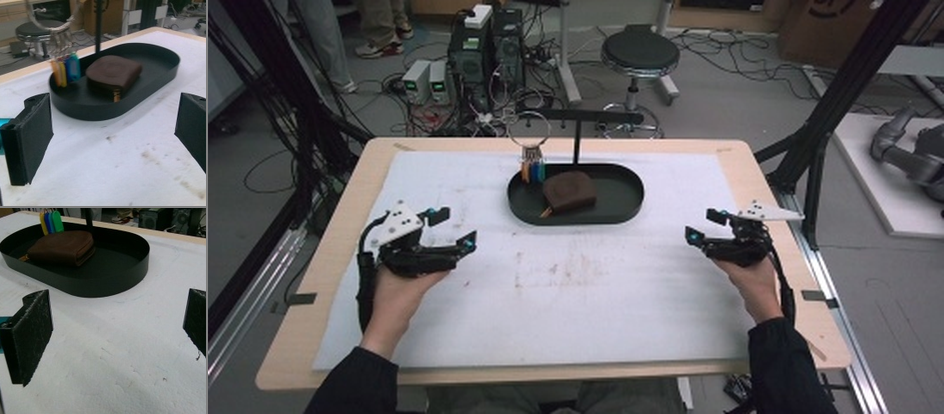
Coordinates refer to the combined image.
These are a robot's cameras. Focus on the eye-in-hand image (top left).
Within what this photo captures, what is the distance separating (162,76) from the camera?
1.099ft

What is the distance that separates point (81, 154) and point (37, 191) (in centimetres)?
6.3

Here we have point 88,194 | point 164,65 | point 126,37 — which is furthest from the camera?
point 126,37

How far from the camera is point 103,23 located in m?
2.577

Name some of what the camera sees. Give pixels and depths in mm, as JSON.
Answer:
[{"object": "tray", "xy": [156, 81], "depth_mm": 326}]

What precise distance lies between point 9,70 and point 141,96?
1745 millimetres

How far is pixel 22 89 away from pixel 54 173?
197 millimetres

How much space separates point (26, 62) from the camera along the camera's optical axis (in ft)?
6.238

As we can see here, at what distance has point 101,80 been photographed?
32.1 centimetres

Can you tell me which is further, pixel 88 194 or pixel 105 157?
pixel 105 157

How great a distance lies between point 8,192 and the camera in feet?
0.615

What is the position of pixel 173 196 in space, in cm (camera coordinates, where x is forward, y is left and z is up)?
(18.9, -7.2, -9.4)

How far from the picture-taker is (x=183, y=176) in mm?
207

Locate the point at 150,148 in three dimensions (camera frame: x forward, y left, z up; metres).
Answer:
(0.238, -0.060, -0.057)

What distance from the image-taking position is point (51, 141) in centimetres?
24.4

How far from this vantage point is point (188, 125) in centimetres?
9.9

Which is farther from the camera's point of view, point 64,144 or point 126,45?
point 126,45

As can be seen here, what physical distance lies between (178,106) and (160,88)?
2.20 inches
